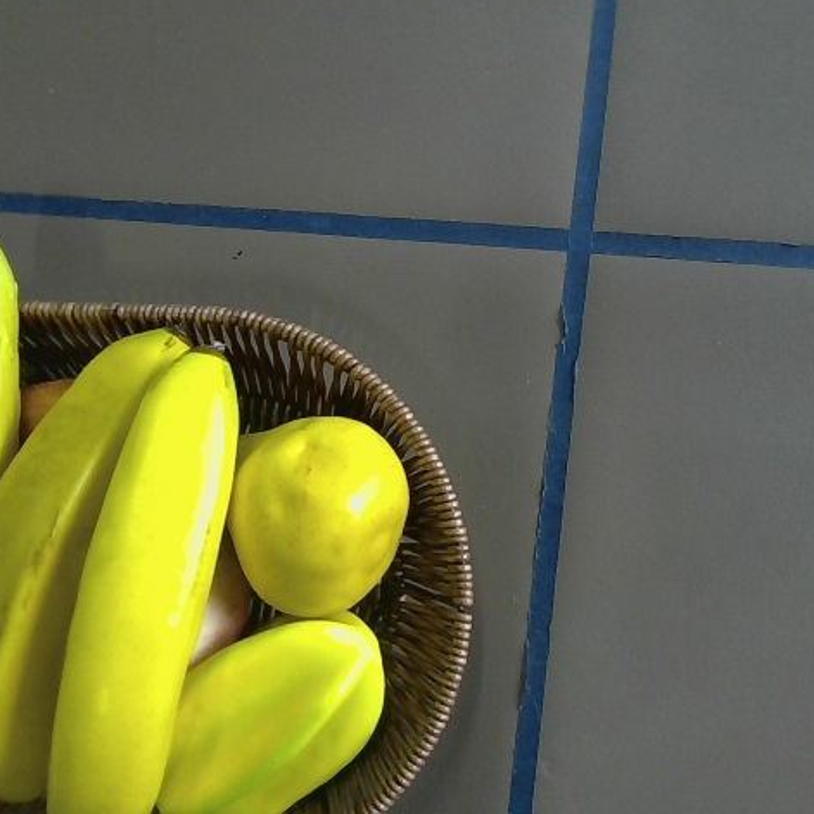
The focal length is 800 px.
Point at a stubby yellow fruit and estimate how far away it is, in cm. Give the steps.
Pixel: (318, 512)
Endpoints: (318, 417), (318, 617)
Apparent size = 617 - 417 = 200 px
True size ≈ 7.5 cm
Depth = focal length × true size / apparent size = 800 × 7.5 / 200 = 30.0 cm
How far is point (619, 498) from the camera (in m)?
0.346
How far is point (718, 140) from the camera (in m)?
0.346
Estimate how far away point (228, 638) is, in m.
0.310
